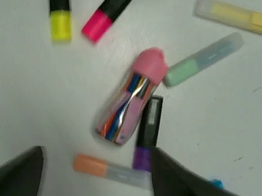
[request] how far left-right is the case at x=129, y=97 relative to the hand
[reply] 3.2 centimetres right
[request] In the direction the gripper is pointing, how far off is the peach marker at x=107, y=169?
[reply] 10.1 centimetres
[request] how far till the fingertips are even with the case at x=129, y=97
[reply] 15.0 centimetres
